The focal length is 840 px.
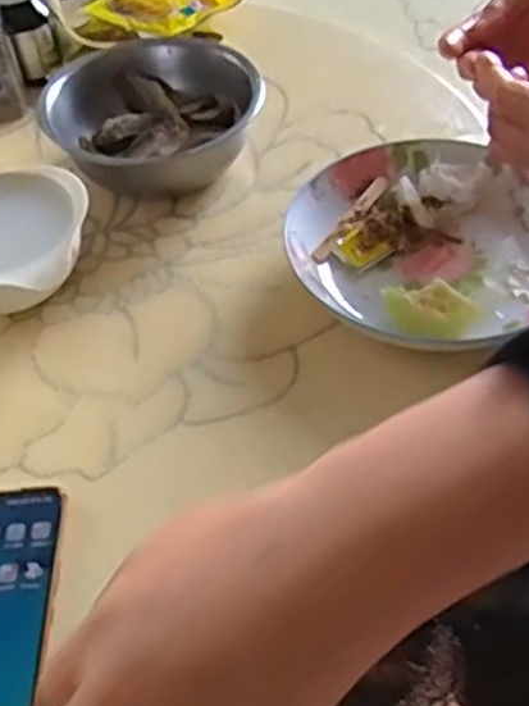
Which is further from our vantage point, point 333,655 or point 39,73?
point 39,73

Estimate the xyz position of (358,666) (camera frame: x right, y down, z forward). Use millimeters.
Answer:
(25, 84, 230)

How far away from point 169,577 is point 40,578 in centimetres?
22.1

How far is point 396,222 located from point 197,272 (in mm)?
140

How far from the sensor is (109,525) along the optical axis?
0.46m

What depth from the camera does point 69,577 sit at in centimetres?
44.2

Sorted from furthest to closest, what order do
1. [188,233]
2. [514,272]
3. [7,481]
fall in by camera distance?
[188,233]
[514,272]
[7,481]

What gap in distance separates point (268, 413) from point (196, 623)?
27.4 centimetres

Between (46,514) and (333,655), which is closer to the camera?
(333,655)

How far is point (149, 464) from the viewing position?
48.6 centimetres

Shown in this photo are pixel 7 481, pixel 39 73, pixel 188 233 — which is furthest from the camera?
pixel 39 73

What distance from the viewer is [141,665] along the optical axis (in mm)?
236

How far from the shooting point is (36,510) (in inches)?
18.27

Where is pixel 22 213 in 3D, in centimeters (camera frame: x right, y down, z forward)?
(-15.1, -8.7, 53.0)

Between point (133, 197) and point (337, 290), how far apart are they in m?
0.18

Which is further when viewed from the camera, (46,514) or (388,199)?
(388,199)

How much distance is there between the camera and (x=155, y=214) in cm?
62.0

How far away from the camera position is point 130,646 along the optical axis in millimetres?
241

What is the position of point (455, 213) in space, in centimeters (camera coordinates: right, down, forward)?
(13.2, -9.6, 57.3)

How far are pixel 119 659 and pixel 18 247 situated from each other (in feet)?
1.06

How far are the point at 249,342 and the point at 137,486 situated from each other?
12.0cm

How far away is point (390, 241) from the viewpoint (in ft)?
1.85

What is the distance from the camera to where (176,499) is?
1.537ft
